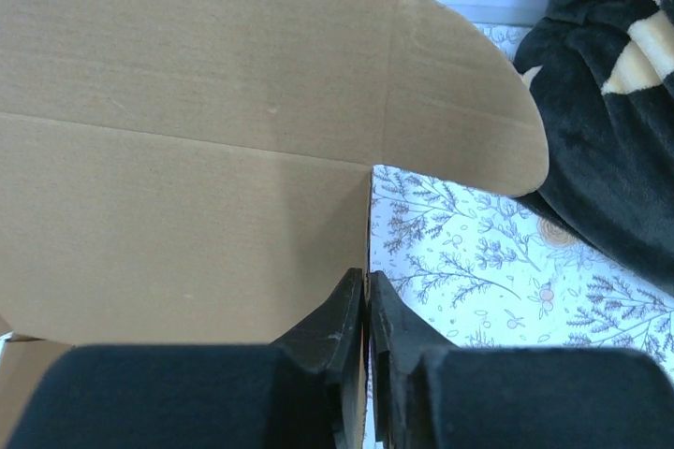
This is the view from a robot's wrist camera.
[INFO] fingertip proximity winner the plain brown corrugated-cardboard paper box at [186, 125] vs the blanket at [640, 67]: The plain brown corrugated-cardboard paper box.
